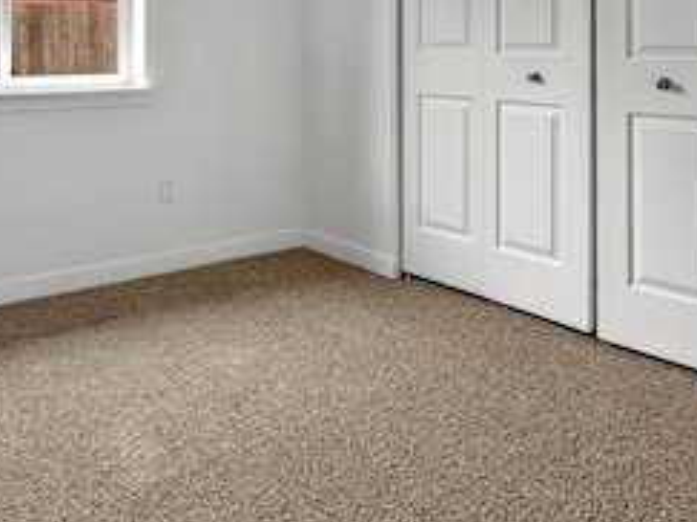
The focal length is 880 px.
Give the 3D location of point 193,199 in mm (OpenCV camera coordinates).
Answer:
(-762, -304, 4209)

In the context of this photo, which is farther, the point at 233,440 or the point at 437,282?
the point at 437,282

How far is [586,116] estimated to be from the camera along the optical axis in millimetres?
3331

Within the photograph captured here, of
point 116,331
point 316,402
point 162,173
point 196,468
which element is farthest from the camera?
point 162,173

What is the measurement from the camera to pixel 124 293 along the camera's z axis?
3.80 m

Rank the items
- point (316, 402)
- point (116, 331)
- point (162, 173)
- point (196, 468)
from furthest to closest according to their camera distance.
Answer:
point (162, 173), point (116, 331), point (316, 402), point (196, 468)

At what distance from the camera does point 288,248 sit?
464cm

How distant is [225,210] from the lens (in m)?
4.35

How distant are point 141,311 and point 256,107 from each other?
1324 mm

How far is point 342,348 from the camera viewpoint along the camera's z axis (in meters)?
3.25

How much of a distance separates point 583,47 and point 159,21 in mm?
1865

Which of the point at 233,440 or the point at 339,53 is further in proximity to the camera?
the point at 339,53

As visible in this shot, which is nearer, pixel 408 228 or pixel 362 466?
pixel 362 466

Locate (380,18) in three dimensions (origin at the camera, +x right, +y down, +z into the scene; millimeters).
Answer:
(138, -1140, 4068)

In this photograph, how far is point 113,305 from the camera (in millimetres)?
3635

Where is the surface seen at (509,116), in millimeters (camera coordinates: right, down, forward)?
(632, -597, 3628)

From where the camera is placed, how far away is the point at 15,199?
3561 millimetres

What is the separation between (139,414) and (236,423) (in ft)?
0.96

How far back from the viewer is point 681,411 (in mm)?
2834

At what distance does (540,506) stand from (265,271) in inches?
88.2

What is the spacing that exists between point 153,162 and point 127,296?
0.66 meters

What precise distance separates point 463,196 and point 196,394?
1.62 metres

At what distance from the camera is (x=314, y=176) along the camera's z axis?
460cm
